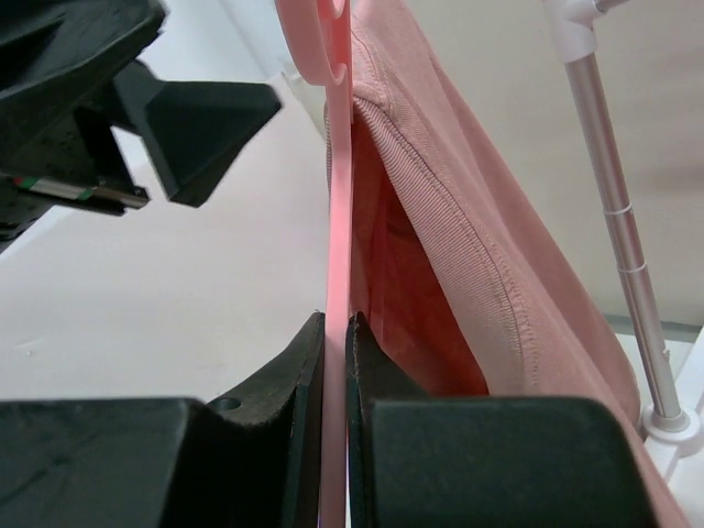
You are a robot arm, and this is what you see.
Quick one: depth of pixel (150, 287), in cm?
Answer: around 69.3 cm
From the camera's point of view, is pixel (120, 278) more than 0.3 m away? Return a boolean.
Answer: true
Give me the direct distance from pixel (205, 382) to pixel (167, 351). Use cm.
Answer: around 8.7 cm
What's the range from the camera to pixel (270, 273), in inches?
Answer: around 31.8 in
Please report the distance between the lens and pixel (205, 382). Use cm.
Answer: around 75.4 cm
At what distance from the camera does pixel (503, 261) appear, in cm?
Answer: around 16.1 cm
